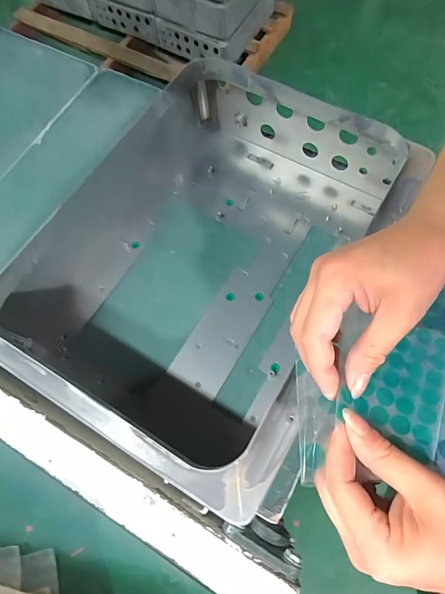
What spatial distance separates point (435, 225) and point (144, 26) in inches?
70.69

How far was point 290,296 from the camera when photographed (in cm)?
46.7

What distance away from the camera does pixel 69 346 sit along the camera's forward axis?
458 millimetres

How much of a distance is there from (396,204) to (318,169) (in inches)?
7.19

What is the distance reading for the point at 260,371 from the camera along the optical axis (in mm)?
429

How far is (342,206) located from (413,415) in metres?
0.414

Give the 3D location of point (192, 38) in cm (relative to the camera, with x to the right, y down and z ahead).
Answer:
(-11.7, -105.3, 147.4)

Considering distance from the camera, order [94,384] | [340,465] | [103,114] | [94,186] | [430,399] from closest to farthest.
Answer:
[340,465]
[430,399]
[94,384]
[94,186]
[103,114]

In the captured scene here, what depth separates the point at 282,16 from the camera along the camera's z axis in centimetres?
166.5

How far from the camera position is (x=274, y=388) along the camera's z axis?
1.366 feet

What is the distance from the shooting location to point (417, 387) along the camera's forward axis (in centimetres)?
20.8

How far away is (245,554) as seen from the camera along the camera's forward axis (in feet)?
1.137

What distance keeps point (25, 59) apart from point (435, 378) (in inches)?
32.78

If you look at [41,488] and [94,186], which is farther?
[94,186]

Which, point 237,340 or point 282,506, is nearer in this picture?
point 282,506

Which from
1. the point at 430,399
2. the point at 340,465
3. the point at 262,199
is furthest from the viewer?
the point at 262,199

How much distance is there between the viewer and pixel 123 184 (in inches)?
19.43

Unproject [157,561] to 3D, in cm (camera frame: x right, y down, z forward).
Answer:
(-6.9, 28.2, 35.6)

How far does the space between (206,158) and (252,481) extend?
0.465 m

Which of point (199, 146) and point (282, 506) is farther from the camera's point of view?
point (199, 146)

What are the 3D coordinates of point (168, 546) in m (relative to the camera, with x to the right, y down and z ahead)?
(-0.057, 0.268, 0.359)

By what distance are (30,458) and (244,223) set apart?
0.407 meters

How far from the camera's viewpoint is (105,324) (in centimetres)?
47.4
